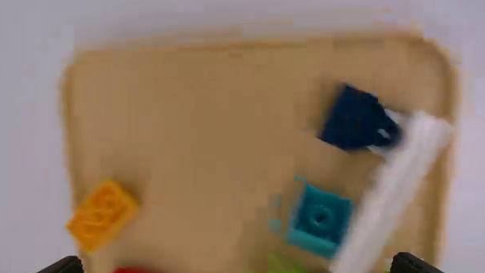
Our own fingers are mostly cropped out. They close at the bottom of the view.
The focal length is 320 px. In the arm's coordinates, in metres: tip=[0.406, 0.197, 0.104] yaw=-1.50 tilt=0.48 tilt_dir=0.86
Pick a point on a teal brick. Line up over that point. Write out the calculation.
Teal brick: at (321, 219)
Going straight down, the gripper lands at: (297, 193)
Offset right in the picture ≈ 0.015 m
Offset up in the picture ≈ -0.014 m
Picture right, in the arm's axes = (cos(yaw), sin(yaw)) = (cos(-1.50), sin(-1.50)) = (0.071, -0.997)
Picture up, in the arm's axes = (-sin(yaw), cos(yaw)) = (0.997, 0.071)
Move = offset right · picture right + offset up · picture up = 0.015 · (0.071, -0.997) + (-0.014) · (0.997, 0.071) = (-0.013, -0.016) m
Target = tip + move = (0.406, 0.197) + (-0.013, -0.016) = (0.393, 0.181) m
Length of the move = √((-0.013)² + (-0.016)²) = 0.021 m
Lined up already (within 0.02 m)? 0.021 ≥ 0.02, so no
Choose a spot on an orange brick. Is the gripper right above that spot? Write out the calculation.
Orange brick: at (103, 215)
Going straight down, the gripper lands at: (297, 193)
Offset right in the picture ≈ -0.150 m
Offset up in the picture ≈ -0.029 m
Picture right, in the arm's axes = (cos(yaw), sin(yaw)) = (cos(-1.50), sin(-1.50)) = (0.071, -0.997)
Picture up, in the arm's axes = (-sin(yaw), cos(yaw)) = (0.997, 0.071)
Move = offset right · picture right + offset up · picture up = -0.150 · (0.071, -0.997) + (-0.029) · (0.997, 0.071) = (-0.040, 0.147) m
Target = tip + move = (0.406, 0.197) + (-0.040, 0.147) = (0.366, 0.344) m
Length of the move = √((-0.040)² + 0.147²) = 0.152 m
Lined up (within 0.02 m)? 0.152 ≥ 0.02, so no
